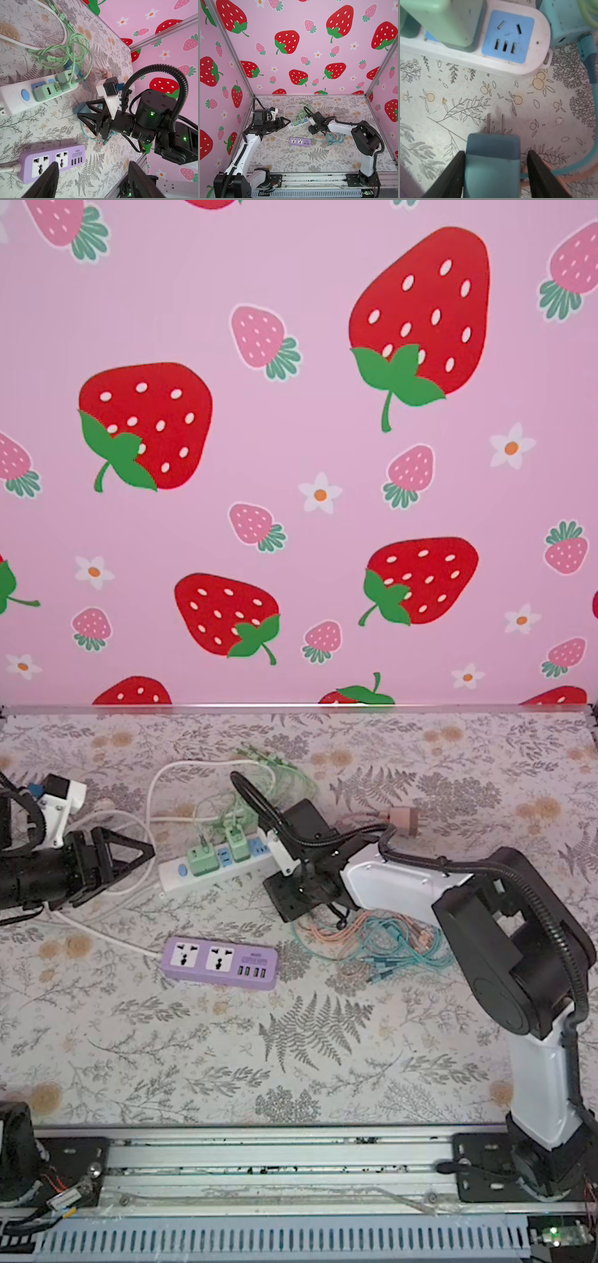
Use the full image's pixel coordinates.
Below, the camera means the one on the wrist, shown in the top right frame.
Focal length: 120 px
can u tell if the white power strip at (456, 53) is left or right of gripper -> From what I can see, left.
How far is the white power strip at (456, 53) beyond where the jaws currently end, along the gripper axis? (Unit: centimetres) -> 3.4 centimetres along the approach axis.
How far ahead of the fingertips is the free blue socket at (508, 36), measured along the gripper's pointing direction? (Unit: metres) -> 0.037 metres forward.
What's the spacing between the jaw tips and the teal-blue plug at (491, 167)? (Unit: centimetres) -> Approximately 1.2 centimetres.
